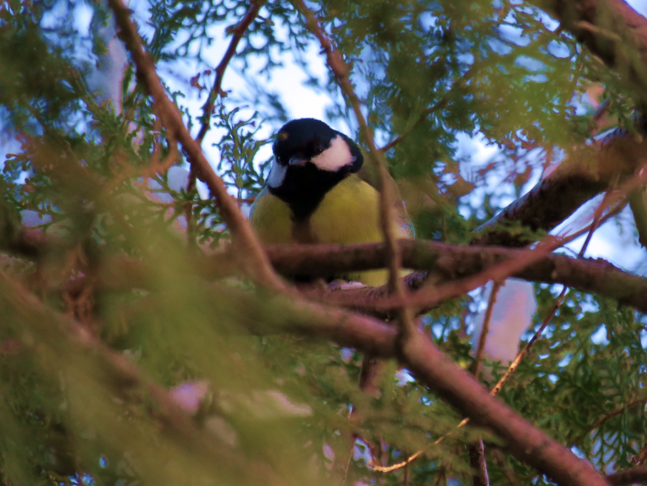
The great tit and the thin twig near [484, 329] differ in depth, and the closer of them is the thin twig.
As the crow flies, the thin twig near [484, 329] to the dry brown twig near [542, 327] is 0.024 metres.
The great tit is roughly 0.059 metres across.
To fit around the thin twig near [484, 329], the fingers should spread 0.003 metres.
